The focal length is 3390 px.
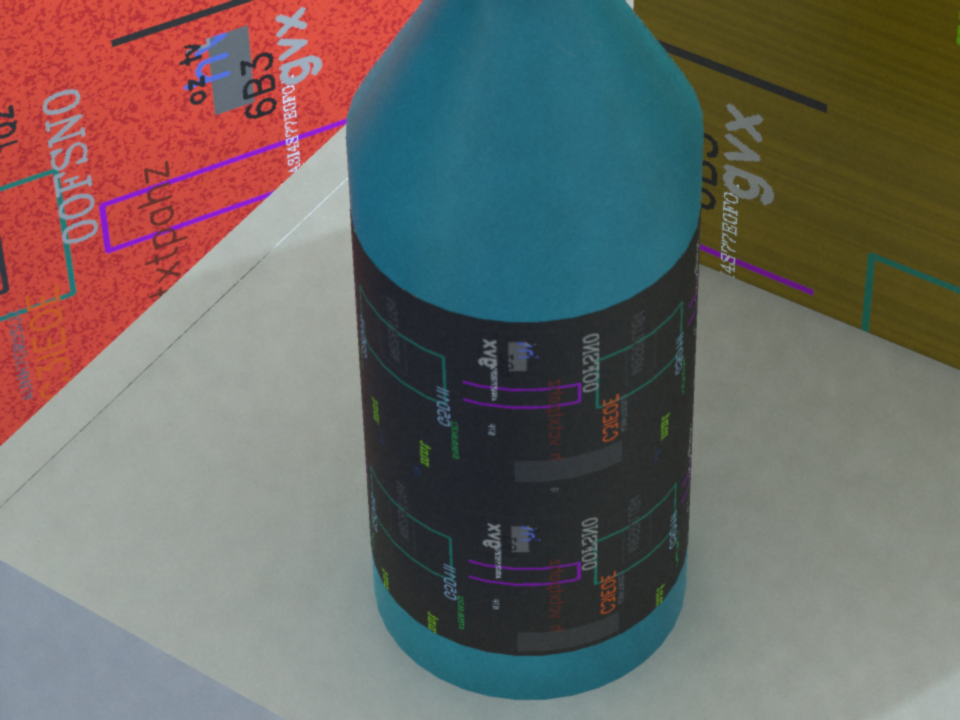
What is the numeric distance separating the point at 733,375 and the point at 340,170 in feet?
0.388

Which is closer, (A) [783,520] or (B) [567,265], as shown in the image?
(B) [567,265]

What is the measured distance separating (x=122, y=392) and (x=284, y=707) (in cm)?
10.3

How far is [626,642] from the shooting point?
72.0 centimetres

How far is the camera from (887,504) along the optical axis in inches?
29.96

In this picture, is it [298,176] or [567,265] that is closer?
[567,265]

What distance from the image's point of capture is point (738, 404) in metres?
0.783

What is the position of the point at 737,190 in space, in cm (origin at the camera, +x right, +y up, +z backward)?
(6.0, 4.0, -79.1)

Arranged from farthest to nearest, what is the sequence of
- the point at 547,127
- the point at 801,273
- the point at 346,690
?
the point at 801,273 → the point at 346,690 → the point at 547,127

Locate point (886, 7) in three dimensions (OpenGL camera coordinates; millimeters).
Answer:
(87, 76, -728)

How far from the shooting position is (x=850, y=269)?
787mm

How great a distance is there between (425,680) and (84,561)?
3.30 inches

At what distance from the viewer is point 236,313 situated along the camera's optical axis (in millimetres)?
807

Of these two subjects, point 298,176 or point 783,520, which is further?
point 298,176

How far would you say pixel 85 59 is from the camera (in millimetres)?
1337

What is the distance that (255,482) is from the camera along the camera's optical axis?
30.28 inches

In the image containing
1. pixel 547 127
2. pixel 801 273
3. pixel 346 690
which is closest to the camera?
pixel 547 127

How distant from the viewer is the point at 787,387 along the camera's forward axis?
2.581 feet

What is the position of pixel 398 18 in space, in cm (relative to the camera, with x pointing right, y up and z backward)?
(-3.4, 14.1, -140.1)

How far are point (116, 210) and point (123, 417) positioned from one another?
0.623 meters

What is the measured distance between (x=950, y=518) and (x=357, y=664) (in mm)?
138

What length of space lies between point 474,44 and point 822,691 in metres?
0.182

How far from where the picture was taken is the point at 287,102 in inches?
55.25
